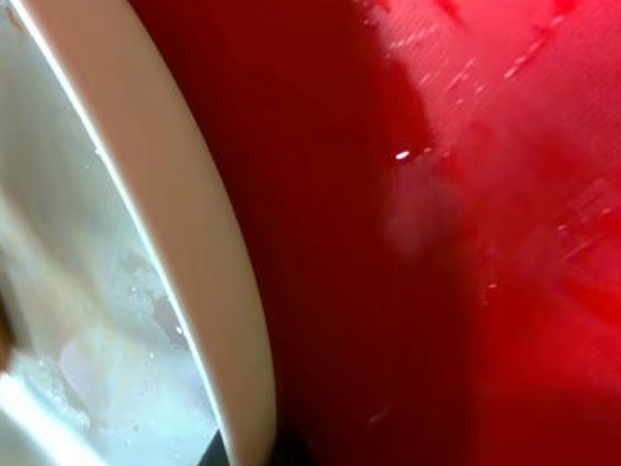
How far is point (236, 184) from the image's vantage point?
0.079 meters

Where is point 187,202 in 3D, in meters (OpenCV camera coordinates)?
(-0.015, -0.004, 0.067)

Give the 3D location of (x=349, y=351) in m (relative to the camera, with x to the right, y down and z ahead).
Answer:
(0.005, 0.017, 0.077)

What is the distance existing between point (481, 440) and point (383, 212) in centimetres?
3.1

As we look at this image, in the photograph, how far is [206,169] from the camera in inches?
2.79

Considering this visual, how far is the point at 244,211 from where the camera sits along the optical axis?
79 mm

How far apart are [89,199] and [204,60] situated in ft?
0.120

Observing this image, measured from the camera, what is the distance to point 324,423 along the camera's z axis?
8.5 cm

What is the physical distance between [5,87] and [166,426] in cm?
7.4

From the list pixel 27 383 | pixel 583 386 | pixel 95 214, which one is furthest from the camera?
pixel 27 383

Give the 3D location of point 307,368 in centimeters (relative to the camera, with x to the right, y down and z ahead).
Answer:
(-0.1, 2.1, 8.3)

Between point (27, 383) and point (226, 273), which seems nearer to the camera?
point (226, 273)

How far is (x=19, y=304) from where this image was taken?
0.132 metres

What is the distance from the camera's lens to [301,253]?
0.249 ft

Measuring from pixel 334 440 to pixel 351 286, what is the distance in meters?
0.029

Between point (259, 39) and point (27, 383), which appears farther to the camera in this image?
point (27, 383)

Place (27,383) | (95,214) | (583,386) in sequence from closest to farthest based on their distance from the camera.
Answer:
(583,386)
(95,214)
(27,383)

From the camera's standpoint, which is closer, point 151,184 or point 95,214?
point 151,184

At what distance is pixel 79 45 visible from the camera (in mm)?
60

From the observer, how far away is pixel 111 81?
6.2cm

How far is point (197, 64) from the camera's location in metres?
0.075

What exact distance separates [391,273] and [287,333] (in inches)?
0.89
